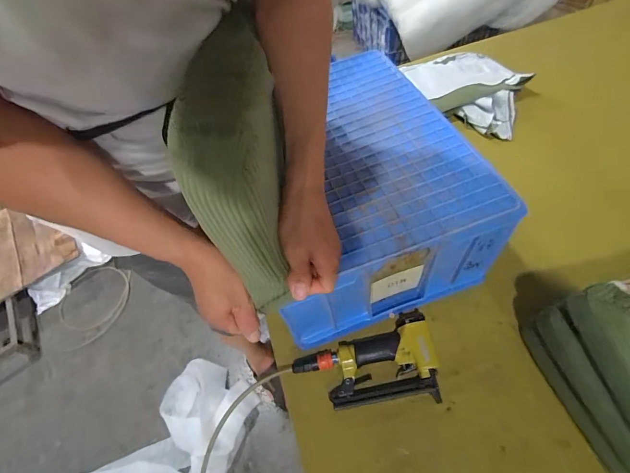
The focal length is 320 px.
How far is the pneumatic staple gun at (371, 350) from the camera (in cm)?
57.4
